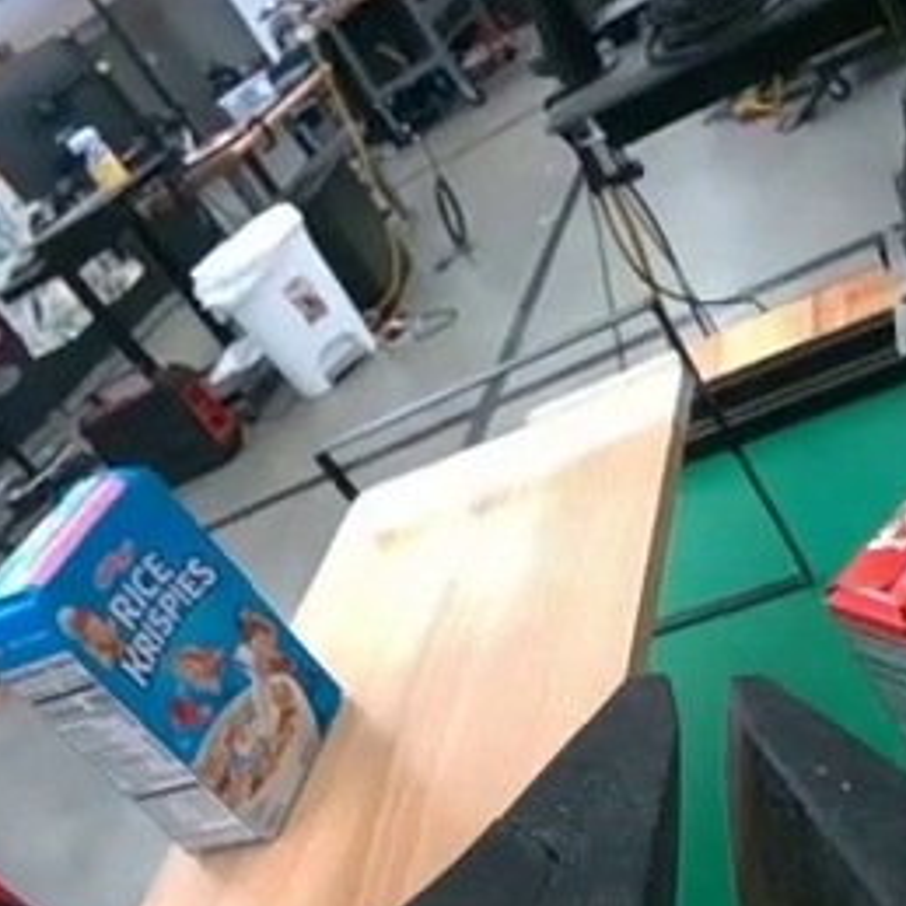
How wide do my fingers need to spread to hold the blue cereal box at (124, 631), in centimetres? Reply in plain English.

Something like 8 cm.

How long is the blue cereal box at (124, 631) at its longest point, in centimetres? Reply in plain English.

I make the blue cereal box at (124, 631) about 13 cm.

